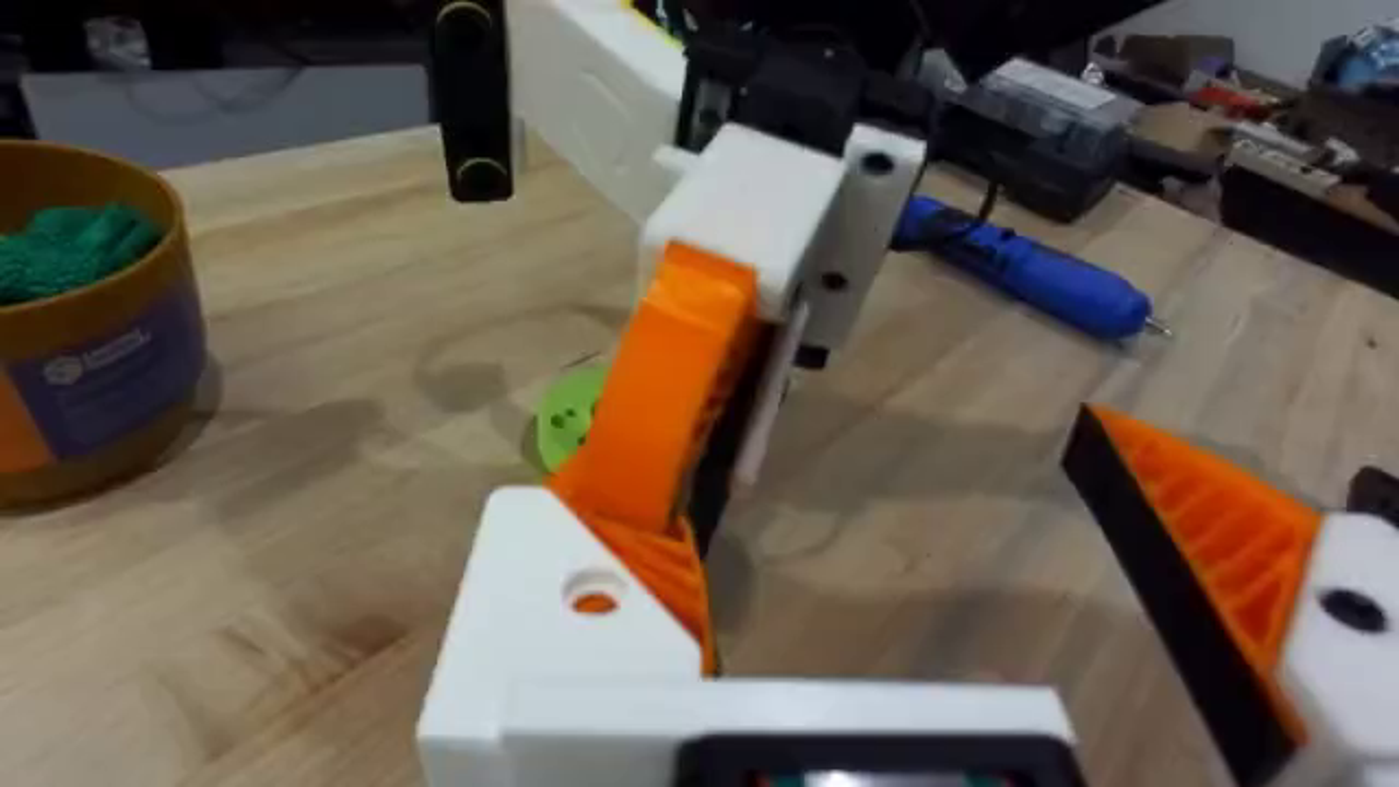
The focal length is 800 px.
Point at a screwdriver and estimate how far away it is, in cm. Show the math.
Location: (1076, 291)
Endpoints: (1024, 301), (1047, 247)
Size in the image = sqrt((1047 - 1024)**2 + (301 - 247)**2) = 59 px
Physical size ~ 4.4 cm
Distance = focal length * physical size / size in the image = 800 * 4.4 / 59 = 59.7 cm
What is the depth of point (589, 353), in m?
0.469
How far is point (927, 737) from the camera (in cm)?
8.0
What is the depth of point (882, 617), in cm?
35.6
